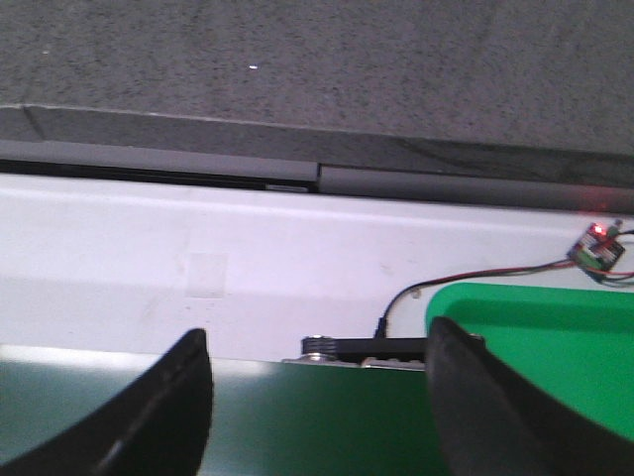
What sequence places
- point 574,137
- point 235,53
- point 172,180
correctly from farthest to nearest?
point 172,180 → point 235,53 → point 574,137

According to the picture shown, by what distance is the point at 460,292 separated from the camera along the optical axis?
36.7cm

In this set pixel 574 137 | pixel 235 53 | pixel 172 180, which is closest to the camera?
pixel 574 137

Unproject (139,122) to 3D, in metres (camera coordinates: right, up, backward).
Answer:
(-0.138, 0.080, -0.369)

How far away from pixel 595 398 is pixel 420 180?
21.5 centimetres

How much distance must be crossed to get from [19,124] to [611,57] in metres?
0.51

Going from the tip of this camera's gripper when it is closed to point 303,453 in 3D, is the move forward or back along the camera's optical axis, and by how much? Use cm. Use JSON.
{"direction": "forward", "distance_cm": 15.1}

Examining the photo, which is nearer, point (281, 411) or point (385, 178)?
point (281, 411)

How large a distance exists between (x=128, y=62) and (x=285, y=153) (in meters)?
0.14

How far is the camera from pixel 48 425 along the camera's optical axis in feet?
0.87

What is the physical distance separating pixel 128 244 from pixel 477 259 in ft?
0.97

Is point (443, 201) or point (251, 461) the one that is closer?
point (251, 461)

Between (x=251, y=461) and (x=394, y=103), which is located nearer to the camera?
(x=251, y=461)

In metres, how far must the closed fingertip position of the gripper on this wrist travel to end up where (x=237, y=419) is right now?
0.18

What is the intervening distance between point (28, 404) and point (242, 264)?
0.18 m

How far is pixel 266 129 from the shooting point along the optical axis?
371 mm

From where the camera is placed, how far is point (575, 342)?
0.38 meters

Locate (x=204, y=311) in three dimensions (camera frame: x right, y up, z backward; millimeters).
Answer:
(-90, -65, -374)

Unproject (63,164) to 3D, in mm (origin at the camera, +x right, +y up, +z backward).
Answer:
(-235, 58, -446)

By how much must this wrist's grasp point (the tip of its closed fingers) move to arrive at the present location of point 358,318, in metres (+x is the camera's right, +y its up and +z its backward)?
(0.028, -0.039, -0.262)

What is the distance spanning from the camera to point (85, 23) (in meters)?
0.42

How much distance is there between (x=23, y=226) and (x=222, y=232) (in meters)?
0.16

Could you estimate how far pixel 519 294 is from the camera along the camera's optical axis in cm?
37.0

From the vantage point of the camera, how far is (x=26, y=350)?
0.934 ft

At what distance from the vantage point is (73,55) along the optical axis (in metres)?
0.39

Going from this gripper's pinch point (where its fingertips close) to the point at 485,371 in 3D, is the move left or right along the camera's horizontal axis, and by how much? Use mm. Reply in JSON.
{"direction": "right", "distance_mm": 29}

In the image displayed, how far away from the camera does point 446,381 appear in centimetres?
10.2
